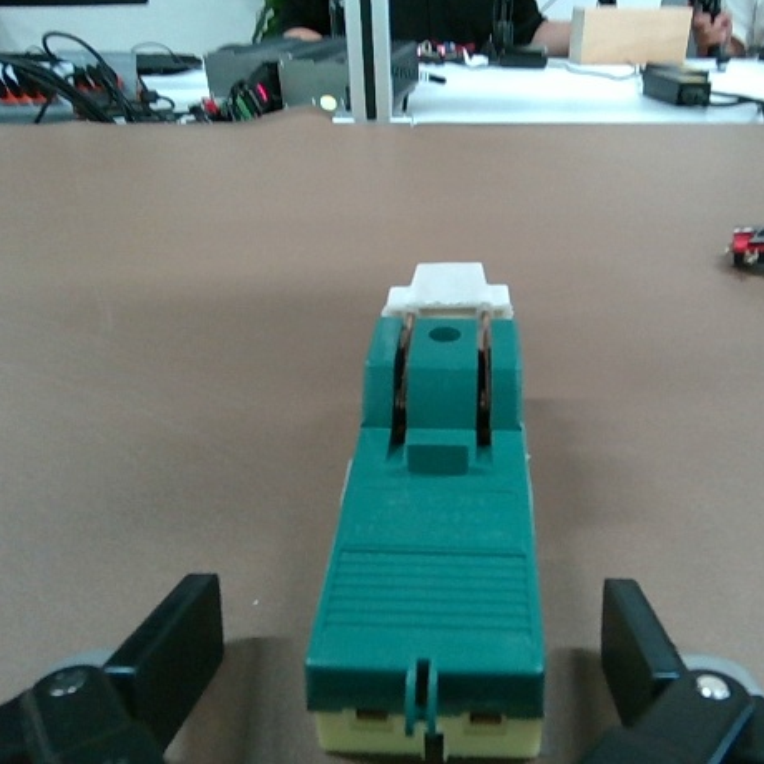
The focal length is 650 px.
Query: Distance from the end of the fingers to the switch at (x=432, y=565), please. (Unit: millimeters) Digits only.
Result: 39
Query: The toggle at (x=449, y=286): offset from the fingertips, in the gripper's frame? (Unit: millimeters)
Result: right: 9, up: 86, forward: 47
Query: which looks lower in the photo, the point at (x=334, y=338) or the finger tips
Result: The finger tips
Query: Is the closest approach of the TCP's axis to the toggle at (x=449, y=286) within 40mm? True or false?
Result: False
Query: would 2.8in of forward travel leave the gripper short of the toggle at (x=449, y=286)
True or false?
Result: False
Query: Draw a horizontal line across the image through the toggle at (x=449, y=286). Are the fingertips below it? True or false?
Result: True
